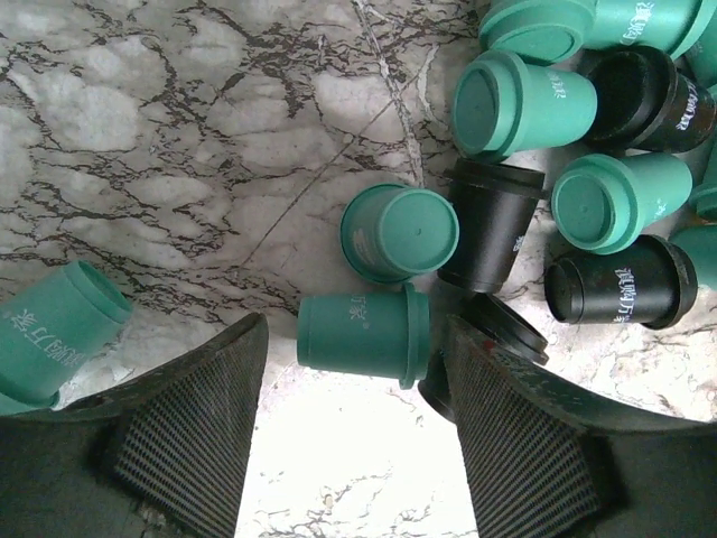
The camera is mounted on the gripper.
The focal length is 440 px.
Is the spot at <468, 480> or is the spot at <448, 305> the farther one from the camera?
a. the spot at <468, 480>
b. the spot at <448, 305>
b
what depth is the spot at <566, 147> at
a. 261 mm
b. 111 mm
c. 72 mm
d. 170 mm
d
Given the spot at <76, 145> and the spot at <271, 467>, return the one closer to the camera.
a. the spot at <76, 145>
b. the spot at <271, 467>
a
